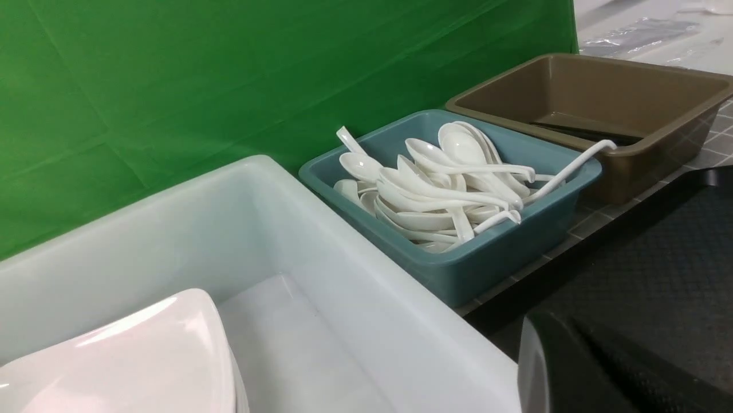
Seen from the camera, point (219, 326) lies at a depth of 51 centimeters.
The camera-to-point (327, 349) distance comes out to 51 centimeters.
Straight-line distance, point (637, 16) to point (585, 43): 18 centimeters.
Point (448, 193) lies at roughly 54 centimeters from the camera.
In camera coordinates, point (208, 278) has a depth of 60 centimeters.
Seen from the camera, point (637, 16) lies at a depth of 115 centimeters.
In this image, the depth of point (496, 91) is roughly 78 centimeters.
